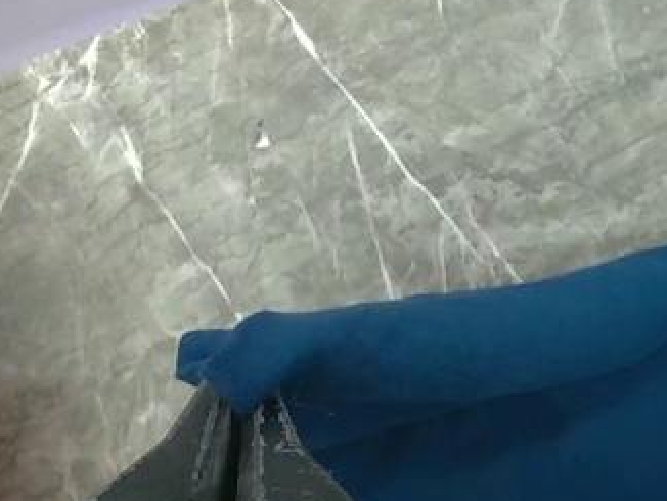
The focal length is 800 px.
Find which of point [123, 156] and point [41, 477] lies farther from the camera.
Point [123, 156].

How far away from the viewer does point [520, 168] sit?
14.1 inches.

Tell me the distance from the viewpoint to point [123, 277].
13.4 inches.

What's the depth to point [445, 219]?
13.7 inches.

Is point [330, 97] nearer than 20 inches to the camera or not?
Yes.

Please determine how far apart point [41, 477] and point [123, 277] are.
3.5 inches.

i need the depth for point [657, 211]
13.7 inches.

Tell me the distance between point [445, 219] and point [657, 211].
3.5 inches.

